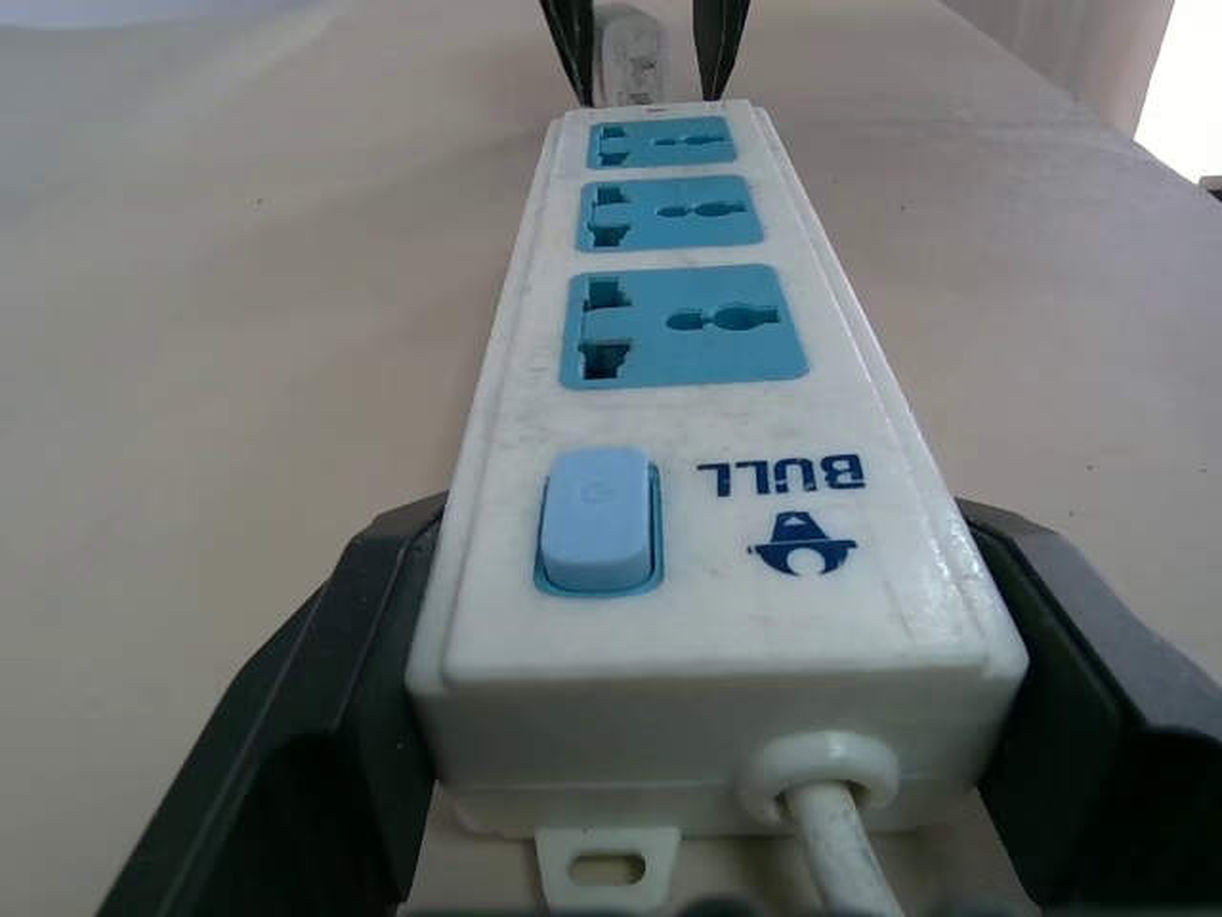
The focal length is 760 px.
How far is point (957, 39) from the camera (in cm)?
31.9
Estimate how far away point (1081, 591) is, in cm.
6.7
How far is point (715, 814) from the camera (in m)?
0.077
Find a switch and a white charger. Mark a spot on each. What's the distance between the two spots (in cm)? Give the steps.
Switch: pixel (596, 533), depth ≈ 7.2 cm
White charger: pixel (715, 612), depth ≈ 6.9 cm
Gap in the image plane ≈ 1.3 cm
Depth gap = 7.2 - 6.9 = 0.3 cm
Distance = sqrt(gap in the image plane^2 + depth gap^2) = sqrt(1.3^2 + 0.3^2) = 1.3 cm
